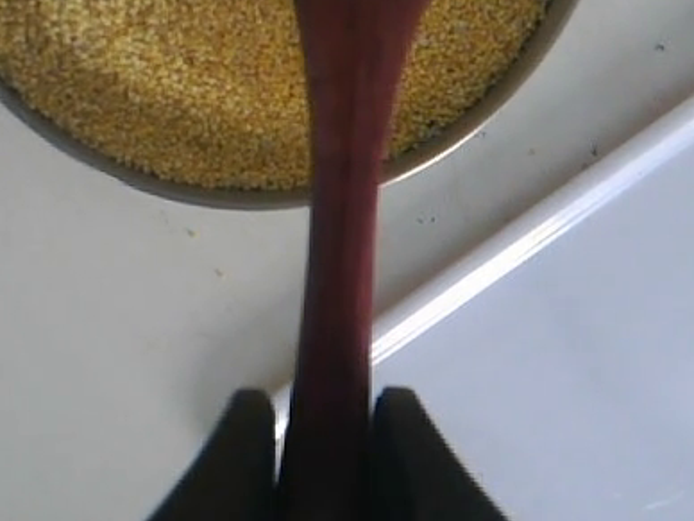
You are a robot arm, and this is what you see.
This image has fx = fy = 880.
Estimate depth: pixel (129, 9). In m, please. 0.189 metres from the camera.
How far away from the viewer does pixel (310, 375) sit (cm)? 10.6 centimetres or so.
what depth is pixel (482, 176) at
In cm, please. Around 28.9 centimetres.
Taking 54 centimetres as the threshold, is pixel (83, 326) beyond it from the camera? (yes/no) No.
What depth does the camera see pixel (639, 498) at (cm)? About 35.1 centimetres from the camera.
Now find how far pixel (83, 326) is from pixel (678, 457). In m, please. About 0.230 metres apart.
